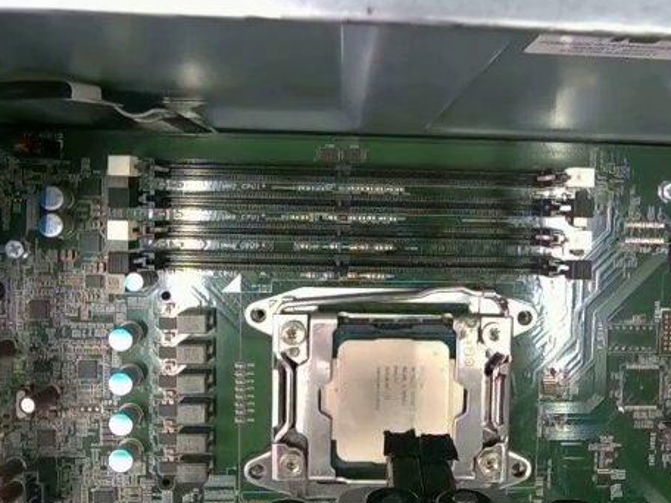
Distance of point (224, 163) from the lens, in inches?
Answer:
8.1in
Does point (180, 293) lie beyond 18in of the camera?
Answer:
no
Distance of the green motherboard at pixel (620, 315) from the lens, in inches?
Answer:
8.2in
